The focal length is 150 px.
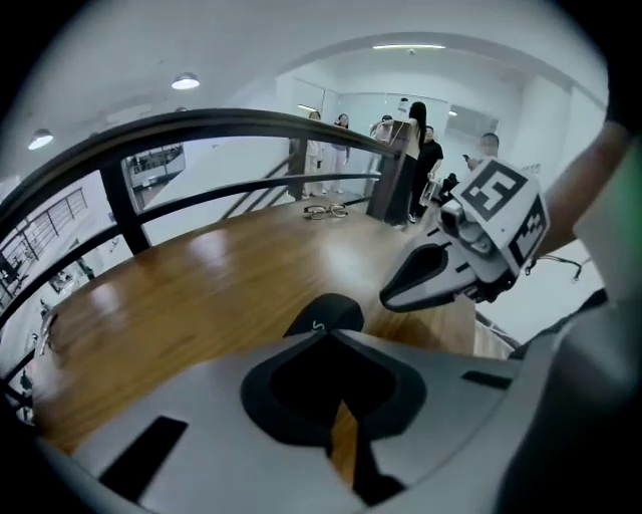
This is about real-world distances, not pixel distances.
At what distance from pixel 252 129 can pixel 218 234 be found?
0.320 meters

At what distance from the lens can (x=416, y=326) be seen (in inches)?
7.57

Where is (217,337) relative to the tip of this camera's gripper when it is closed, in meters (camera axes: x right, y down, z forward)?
(-0.133, 0.043, 0.034)

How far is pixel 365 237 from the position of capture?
1.230 feet

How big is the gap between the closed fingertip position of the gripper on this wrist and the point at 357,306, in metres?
0.059

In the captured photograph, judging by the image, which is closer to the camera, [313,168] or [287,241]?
[287,241]

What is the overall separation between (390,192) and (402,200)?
0.995 feet

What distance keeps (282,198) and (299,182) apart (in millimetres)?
1872

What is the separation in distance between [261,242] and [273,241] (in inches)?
0.99

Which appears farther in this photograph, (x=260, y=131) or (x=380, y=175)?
(x=380, y=175)

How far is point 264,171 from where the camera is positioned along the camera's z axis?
185.1 cm

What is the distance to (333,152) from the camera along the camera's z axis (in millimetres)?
2697

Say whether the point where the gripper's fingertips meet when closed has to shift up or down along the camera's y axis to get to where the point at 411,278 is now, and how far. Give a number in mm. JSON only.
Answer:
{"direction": "up", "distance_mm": 26}

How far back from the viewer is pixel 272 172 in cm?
191.2

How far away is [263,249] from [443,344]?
34.7cm

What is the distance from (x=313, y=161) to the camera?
2481mm

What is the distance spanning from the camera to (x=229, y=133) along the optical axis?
303mm

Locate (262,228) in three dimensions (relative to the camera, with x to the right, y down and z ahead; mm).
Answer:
(-145, -66, 345)

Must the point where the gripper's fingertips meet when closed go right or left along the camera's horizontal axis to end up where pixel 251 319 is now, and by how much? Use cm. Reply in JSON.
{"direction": "left", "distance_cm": 9.8}

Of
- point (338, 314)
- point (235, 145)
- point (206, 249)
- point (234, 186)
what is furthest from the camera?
point (235, 145)

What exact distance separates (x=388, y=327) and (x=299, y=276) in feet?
0.507

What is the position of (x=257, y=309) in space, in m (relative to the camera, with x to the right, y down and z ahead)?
(-0.087, 0.071, 0.184)

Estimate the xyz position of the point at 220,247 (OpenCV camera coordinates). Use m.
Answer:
(-0.206, -0.017, 0.269)

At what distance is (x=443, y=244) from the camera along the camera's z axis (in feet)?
0.463

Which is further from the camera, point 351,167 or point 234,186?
point 351,167

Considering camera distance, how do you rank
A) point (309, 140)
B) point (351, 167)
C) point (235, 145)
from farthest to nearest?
point (351, 167)
point (235, 145)
point (309, 140)

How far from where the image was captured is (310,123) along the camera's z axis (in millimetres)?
443
